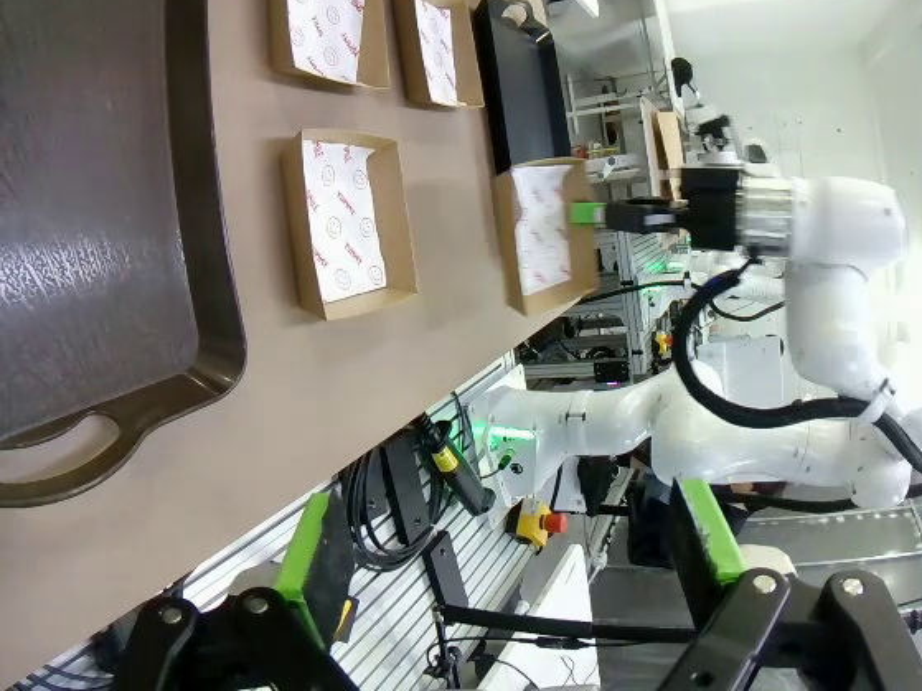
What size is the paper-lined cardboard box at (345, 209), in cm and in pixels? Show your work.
Real span ≈ 15.5 cm
Edges: (334, 130), (361, 311)
Span in the image = √((361 - 334)² + (311 - 130)²) = 183 px
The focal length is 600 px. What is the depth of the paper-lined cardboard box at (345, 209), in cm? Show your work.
Depth = focal length × real span / span in the image = 600 × 15.5 / 183 = 50.8 cm
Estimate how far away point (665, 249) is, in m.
2.740
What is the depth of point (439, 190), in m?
0.644
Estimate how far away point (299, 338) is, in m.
0.432
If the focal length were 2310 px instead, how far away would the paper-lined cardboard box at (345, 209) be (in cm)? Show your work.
Depth = focal length × real span / span in the image = 2310 × 15.5 / 183 = 195.7 cm
